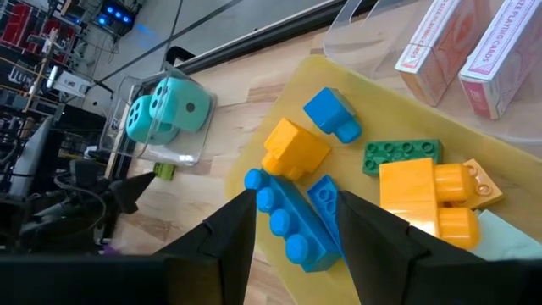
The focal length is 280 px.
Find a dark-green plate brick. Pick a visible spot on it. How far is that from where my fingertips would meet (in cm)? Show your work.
Where the fingertips would meet: at (298, 201), depth ≈ 10.9 cm
Dark-green plate brick: at (400, 154), depth ≈ 24.4 cm
Forward = object depth - fingertip depth = 24.4 - 10.9 = 13.5 cm
Right of the fingertips ≈ 10.4 cm
Down from the fingertips ≈ -1.8 cm
Straight-line distance = √(forward² + right² + down²) = √(13.5² + 10.4² + (-1.8)²) = 17.1 cm
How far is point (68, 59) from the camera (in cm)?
461.0
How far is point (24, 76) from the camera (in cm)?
416.5
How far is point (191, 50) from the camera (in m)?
2.784
